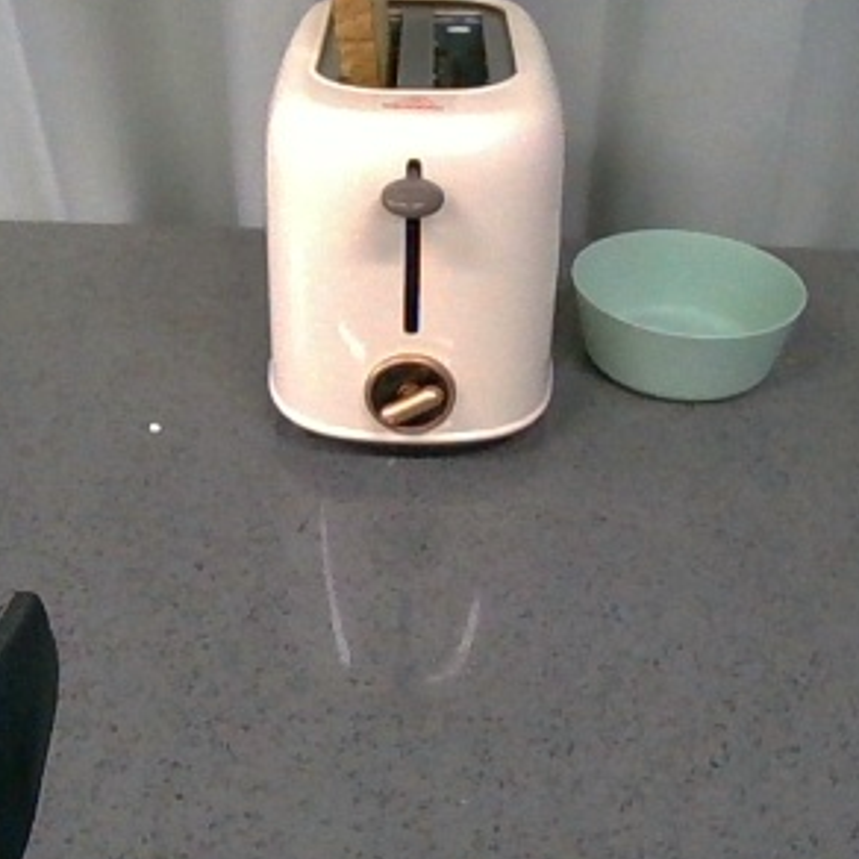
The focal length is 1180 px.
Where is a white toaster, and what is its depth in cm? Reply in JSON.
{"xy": [413, 195], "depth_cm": 44.6}
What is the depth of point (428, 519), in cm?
50.8
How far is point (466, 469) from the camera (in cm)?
54.2
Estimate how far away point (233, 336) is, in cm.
64.9
